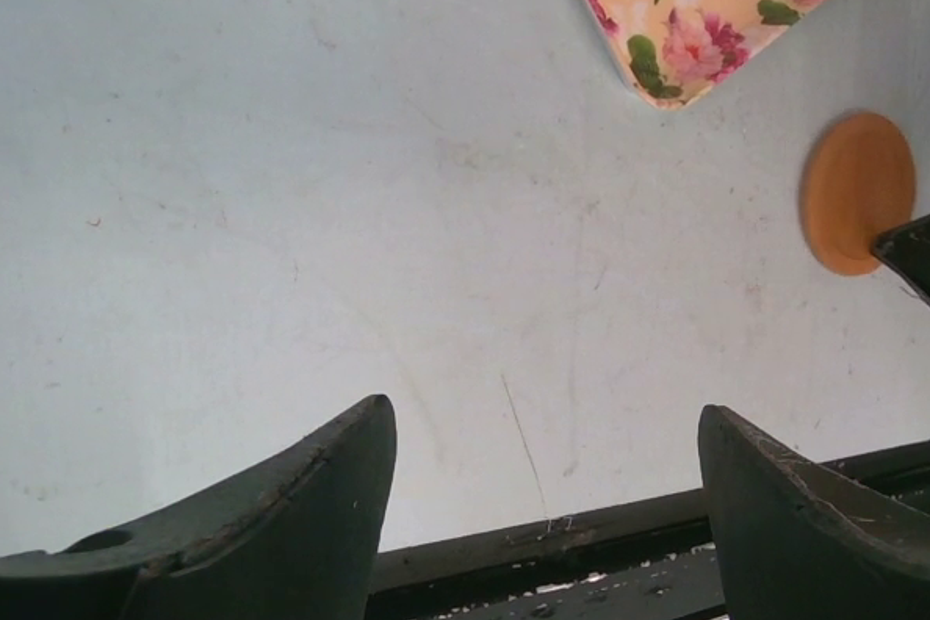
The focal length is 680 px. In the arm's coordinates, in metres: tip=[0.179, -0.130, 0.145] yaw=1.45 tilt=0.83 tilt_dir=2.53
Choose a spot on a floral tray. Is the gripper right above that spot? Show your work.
Floral tray: at (692, 14)
Where the gripper would land: (387, 329)
Offset right in the image: about 0.146 m
Offset up in the image: about 0.137 m
Image right, in the arm's axes = (cos(yaw), sin(yaw)) = (cos(1.45), sin(1.45)) = (0.121, 0.993)
Image up, in the arm's axes = (-sin(yaw), cos(yaw)) = (-0.993, 0.121)
Move = offset right * image right + offset up * image up = 0.146 * (0.121, 0.993) + 0.137 * (-0.993, 0.121) = (-0.118, 0.162) m
New position = tip + move = (0.179, -0.130) + (-0.118, 0.162) = (0.061, 0.032) m
Length of the move = sqrt((-0.118)^2 + 0.162^2) = 0.200 m
Lined up (within 0.02 m)? 0.200 >= 0.02, so no
